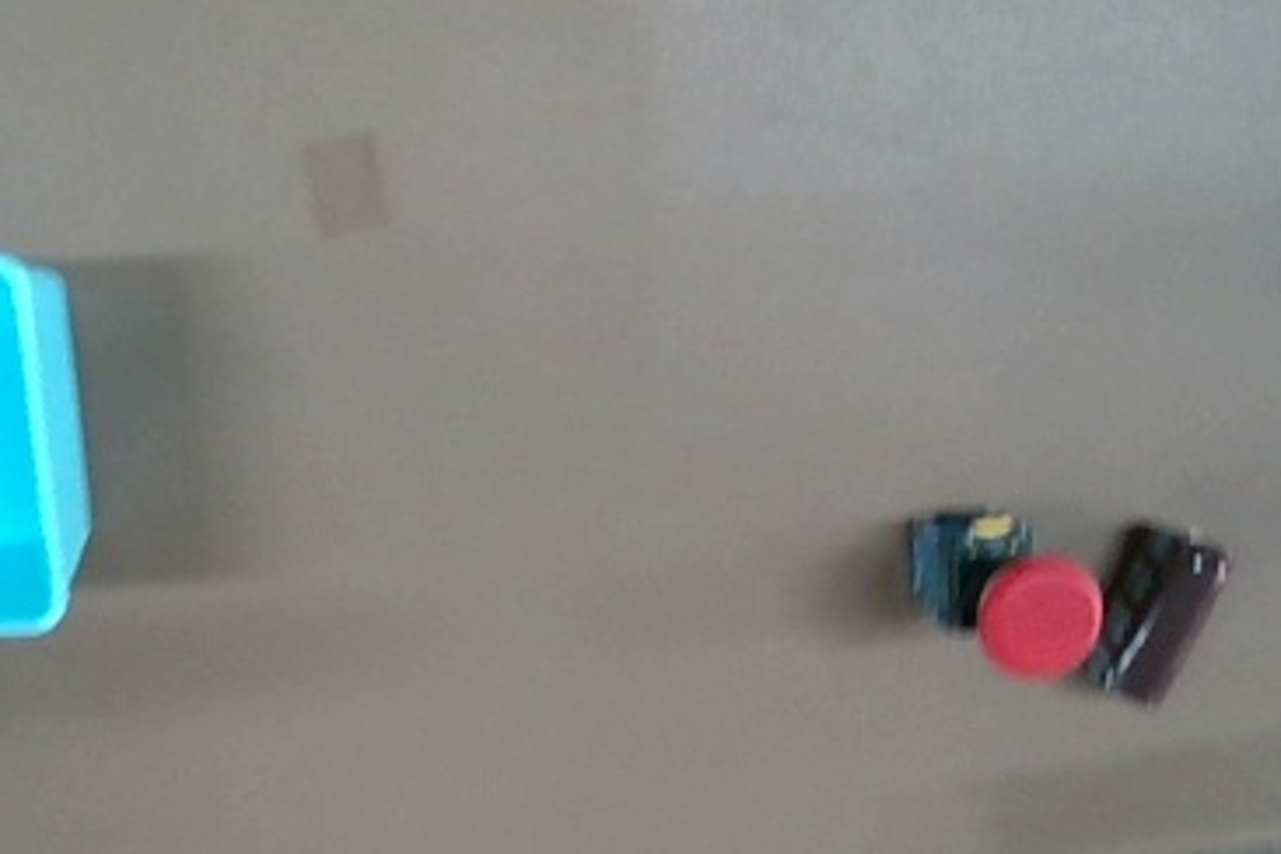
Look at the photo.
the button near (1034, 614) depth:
41.2 centimeters
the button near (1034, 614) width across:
4.0 centimeters
